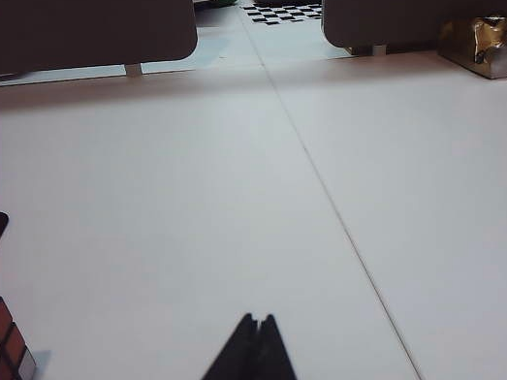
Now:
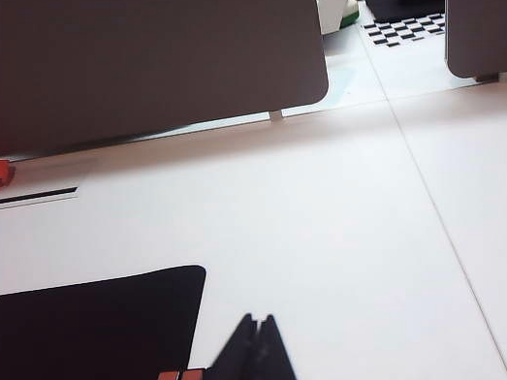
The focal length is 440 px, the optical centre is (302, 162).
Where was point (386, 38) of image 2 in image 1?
[265, 18]
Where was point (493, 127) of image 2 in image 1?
[367, 89]
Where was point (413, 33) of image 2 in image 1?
[292, 16]
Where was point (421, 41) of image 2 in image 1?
[299, 22]
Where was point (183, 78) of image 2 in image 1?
[11, 8]
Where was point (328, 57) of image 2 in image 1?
[202, 28]
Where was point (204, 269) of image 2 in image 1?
[6, 216]
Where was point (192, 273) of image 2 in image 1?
out of view
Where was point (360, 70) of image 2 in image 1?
[235, 40]
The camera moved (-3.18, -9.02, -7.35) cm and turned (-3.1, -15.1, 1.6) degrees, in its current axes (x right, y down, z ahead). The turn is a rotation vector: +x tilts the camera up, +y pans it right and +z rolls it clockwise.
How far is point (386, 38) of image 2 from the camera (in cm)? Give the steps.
Same point in image 1: (265, 18)
Lens distortion: small
Without the rotation = (265, 18) rotated by (3.1, 15.1, -1.6) degrees = (378, -11)
Shift in y = -11 - 38 = -49 px
Pixels from centre = -11 - 162 = -173 px
Depth = (focal length * move down - pixels from centre * move ahead) / shift = (440 * (-9.02) - (-173) * (-7.35)) / (-49) = (-3968.8 - 1271.55) / (-49) = -5240.35 / (-49) = 106.9 cm
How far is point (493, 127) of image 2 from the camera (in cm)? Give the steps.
Same point in image 1: (367, 89)
Lens distortion: small
Without the rotation = (367, 89) rotated by (3.1, 15.1, -1.6) degrees = (492, 54)
Shift in y = 54 - 127 = -73 px
Pixels from centre = 54 - 162 = -108 px
Depth = (focal length * move down - pixels from centre * move ahead) / shift = (440 * (-9.02) - (-108) * (-7.35)) / (-73) = (-3968.8 - 793.8) / (-73) = -4762.6 / (-73) = 65.2 cm
